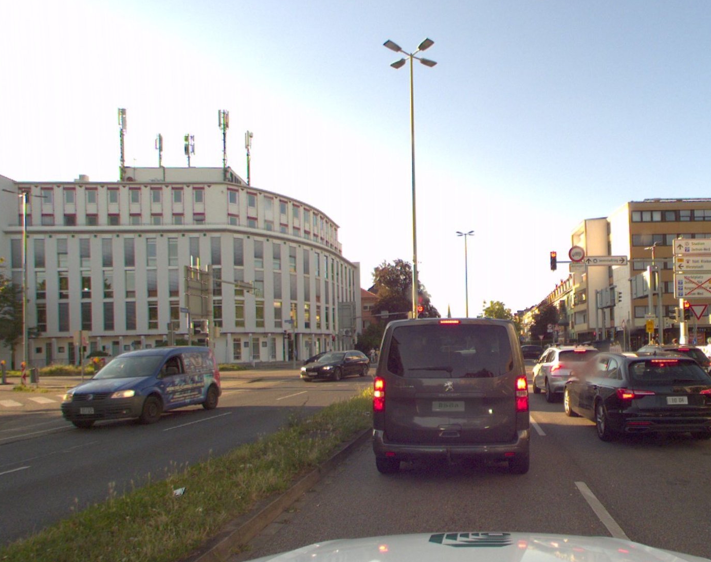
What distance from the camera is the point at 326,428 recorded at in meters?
8.73

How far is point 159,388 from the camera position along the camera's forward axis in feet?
42.1

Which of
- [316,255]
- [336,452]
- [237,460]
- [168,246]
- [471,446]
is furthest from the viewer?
[316,255]

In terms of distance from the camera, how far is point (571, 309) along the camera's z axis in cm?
7054

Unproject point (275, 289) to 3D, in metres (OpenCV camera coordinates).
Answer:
(-9.26, 1.31, 65.70)

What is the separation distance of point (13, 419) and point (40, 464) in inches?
388

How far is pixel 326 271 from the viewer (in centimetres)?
7453

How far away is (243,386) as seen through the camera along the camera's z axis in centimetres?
2502

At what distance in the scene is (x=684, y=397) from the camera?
20.6 feet

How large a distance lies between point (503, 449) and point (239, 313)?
64123mm

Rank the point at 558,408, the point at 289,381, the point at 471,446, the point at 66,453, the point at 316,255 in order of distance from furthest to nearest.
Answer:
the point at 316,255
the point at 289,381
the point at 558,408
the point at 66,453
the point at 471,446

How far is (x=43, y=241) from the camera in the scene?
215ft

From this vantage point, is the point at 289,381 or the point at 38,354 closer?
the point at 289,381

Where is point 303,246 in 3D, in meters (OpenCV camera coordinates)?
(-6.18, -4.17, 69.76)

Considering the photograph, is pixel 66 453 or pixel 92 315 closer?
pixel 66 453

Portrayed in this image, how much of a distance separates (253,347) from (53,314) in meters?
21.3

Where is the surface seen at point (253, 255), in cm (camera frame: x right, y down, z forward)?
(-1146, -271, 6452)

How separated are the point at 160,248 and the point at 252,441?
5890 centimetres

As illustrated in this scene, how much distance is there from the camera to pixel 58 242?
65.4 meters

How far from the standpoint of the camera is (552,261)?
20888 millimetres

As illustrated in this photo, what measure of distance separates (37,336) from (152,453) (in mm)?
60732

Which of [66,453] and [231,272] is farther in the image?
[231,272]

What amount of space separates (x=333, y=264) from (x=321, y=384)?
180ft
